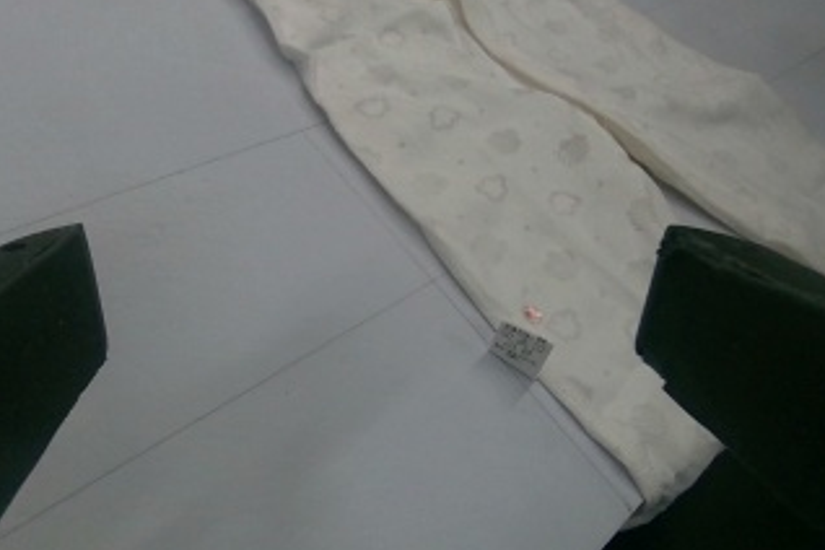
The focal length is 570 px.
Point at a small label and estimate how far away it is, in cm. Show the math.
Position in the image: (522, 346)
Edges: (496, 335), (544, 362)
Apparent span = √((544 − 496)² + (362 − 335)²) = 55 px
True span ≈ 1.9 cm
Distance from the camera = focal length × true span / apparent span = 570 × 1.9 / 55 = 19.7 cm
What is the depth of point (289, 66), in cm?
27.7
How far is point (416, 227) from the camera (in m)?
0.24
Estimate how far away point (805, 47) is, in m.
0.43
